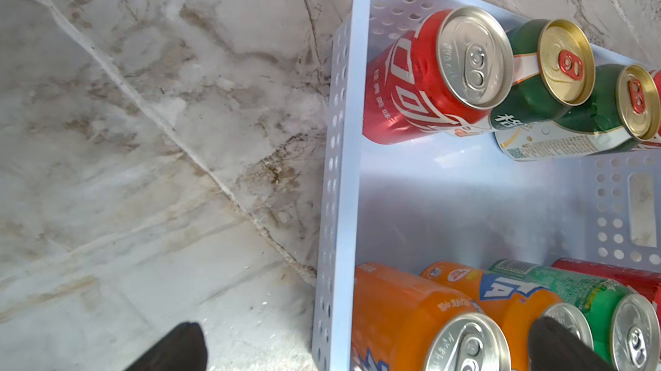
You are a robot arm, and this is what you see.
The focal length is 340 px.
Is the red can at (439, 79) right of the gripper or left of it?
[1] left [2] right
2

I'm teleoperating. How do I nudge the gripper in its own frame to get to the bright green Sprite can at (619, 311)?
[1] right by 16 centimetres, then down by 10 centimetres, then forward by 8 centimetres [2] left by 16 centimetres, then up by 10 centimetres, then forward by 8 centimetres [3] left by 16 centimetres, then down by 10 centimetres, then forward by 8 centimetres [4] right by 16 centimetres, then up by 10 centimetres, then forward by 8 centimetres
1

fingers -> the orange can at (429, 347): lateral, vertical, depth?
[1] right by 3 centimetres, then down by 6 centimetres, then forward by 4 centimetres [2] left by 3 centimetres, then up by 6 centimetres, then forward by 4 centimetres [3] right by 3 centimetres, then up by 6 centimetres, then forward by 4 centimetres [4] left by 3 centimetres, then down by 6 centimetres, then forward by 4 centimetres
1

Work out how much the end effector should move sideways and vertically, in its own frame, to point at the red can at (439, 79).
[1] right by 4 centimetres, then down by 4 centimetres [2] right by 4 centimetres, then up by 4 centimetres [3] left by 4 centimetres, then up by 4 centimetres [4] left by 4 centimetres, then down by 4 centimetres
2

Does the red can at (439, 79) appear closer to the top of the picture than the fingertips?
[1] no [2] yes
2

